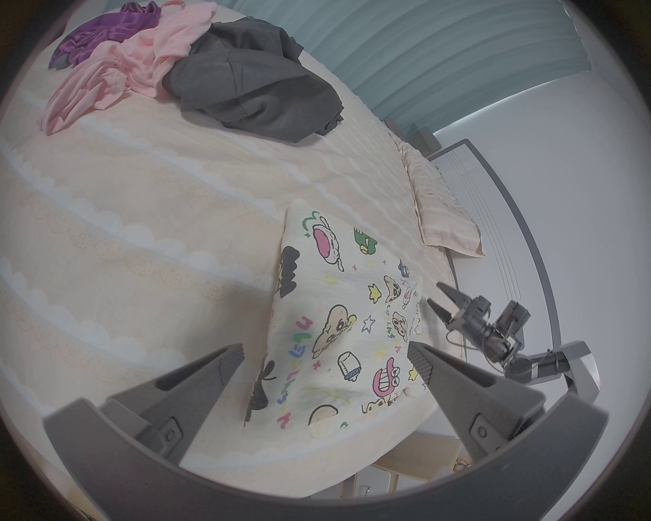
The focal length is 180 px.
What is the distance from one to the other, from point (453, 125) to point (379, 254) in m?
1.68

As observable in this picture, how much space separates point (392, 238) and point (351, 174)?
16.0 centimetres

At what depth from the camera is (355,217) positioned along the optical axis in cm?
28.3

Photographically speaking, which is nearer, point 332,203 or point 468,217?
point 332,203

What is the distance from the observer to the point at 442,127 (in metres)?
1.11

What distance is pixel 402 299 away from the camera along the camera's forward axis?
10.28 inches

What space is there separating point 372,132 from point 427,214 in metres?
0.40

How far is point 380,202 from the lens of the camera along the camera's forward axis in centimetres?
38.2

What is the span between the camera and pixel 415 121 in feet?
3.80

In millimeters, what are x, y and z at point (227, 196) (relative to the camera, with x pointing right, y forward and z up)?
(-92, 147, 60)

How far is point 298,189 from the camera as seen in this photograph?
8.40 inches

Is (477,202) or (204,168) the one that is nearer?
(204,168)

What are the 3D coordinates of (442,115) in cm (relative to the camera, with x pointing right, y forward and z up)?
(98.0, 102.3, 121.1)

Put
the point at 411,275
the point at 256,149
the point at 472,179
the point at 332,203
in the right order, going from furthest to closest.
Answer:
1. the point at 472,179
2. the point at 411,275
3. the point at 332,203
4. the point at 256,149

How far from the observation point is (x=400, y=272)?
27.3 cm

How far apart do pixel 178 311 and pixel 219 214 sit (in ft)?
0.28

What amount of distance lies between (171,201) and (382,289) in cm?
24.6

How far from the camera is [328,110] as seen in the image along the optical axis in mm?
210

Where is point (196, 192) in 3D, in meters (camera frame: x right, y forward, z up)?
(-0.112, 0.127, 0.060)

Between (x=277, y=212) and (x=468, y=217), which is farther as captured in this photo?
(x=468, y=217)

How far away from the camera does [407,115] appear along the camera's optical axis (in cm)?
112.4

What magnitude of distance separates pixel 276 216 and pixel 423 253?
1.592 feet

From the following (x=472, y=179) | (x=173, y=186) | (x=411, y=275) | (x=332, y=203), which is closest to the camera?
(x=173, y=186)
